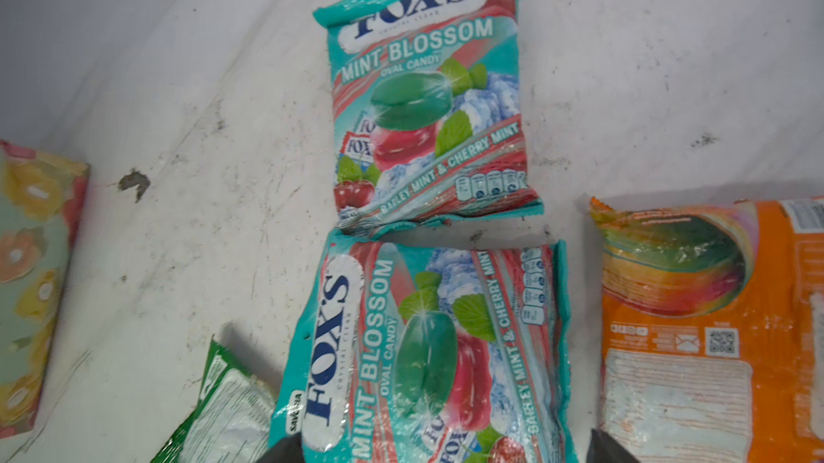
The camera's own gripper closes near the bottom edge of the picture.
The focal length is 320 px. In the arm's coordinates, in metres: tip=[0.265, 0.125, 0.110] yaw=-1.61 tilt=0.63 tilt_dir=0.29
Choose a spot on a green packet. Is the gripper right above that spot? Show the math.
Green packet: at (204, 445)
Spot straight below the gripper: (470, 399)
Offset right in the picture ≈ -0.162 m
Offset up in the picture ≈ -0.034 m
Picture right, in the arm's axes = (cos(yaw), sin(yaw)) = (cos(-1.61), sin(-1.61)) = (-0.039, -0.999)
Picture up, in the arm's axes = (-sin(yaw), cos(yaw)) = (0.999, -0.039)
Move = offset right × picture right + offset up × picture up = -0.162 × (-0.039, -0.999) + (-0.034) × (0.999, -0.039) = (-0.028, 0.163) m
New position = tip + move = (0.265, 0.125) + (-0.028, 0.163) = (0.237, 0.288) m
Distance to move = √((-0.028)² + 0.163²) = 0.165 m
Lined up (within 0.02 m)? 0.165 ≥ 0.02, so no
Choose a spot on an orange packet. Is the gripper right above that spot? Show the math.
Orange packet: at (752, 362)
Spot straight below the gripper: (470, 399)
Offset right in the picture ≈ 0.121 m
Offset up in the picture ≈ 0.020 m
Picture right, in the arm's axes = (cos(yaw), sin(yaw)) = (cos(-1.61), sin(-1.61)) = (-0.039, -0.999)
Picture up, in the arm's axes = (-sin(yaw), cos(yaw)) = (0.999, -0.039)
Move = offset right × picture right + offset up × picture up = 0.121 × (-0.039, -0.999) + 0.020 × (0.999, -0.039) = (0.015, -0.122) m
New position = tip + move = (0.265, 0.125) + (0.015, -0.122) = (0.280, 0.003) m
Distance to move = √(0.015² + (-0.122)²) = 0.123 m
Lined up (within 0.02 m)? 0.123 ≥ 0.02, so no
